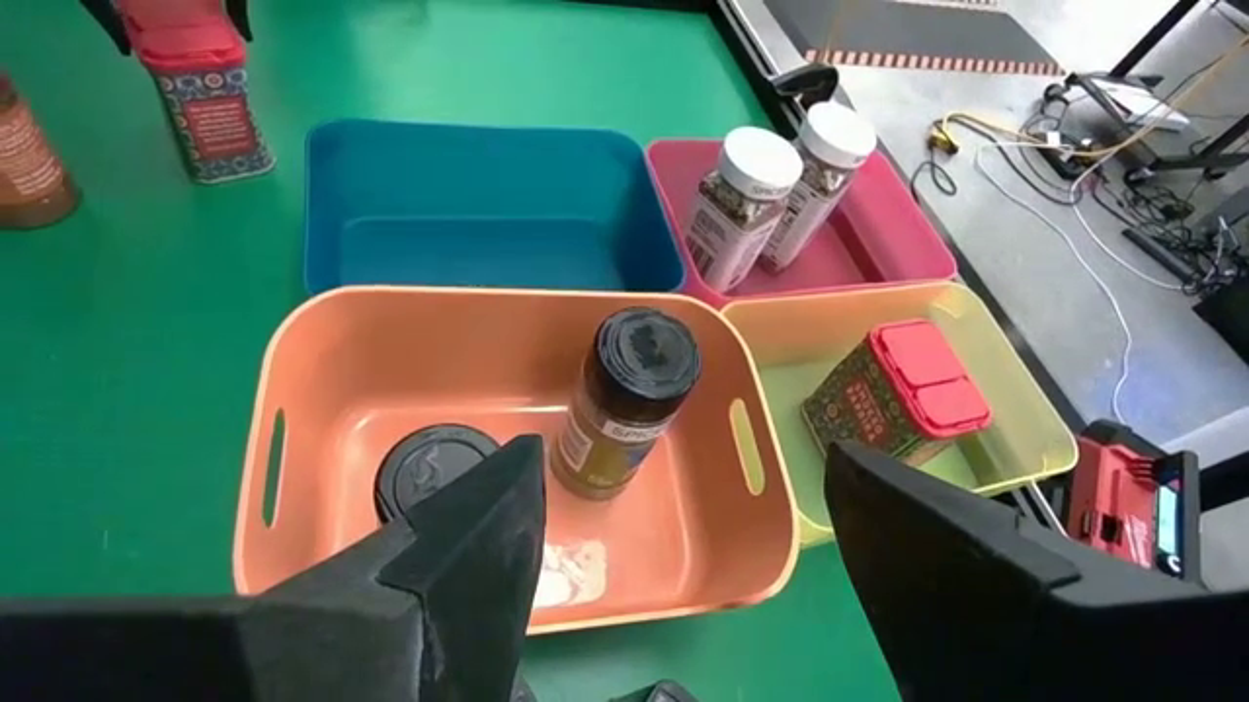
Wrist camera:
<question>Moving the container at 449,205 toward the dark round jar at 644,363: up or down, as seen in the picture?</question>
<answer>down</answer>
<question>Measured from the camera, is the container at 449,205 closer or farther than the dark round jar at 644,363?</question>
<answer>farther</answer>
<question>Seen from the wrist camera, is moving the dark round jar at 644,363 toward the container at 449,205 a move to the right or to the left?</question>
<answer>left</answer>
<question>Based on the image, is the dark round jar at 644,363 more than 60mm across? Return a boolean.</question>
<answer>False</answer>
